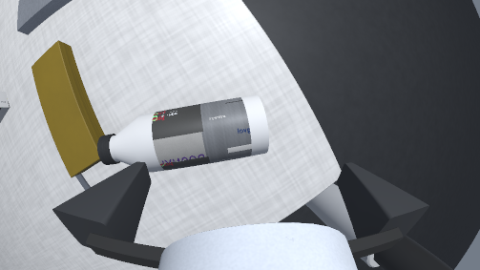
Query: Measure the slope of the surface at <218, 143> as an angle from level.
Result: roughly 16 deg
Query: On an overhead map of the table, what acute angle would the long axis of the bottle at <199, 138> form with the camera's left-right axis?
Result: roughly 9 deg
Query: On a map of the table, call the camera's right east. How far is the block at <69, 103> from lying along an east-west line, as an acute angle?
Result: roughly 62 deg
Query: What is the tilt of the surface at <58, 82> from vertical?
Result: roughly 90 deg
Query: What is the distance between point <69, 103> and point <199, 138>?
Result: roughly 6.0 in
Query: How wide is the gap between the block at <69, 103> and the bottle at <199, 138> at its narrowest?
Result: roughly 0.2 in
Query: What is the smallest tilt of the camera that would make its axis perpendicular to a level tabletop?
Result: roughly 9 deg
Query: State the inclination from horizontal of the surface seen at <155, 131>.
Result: roughly 24 deg
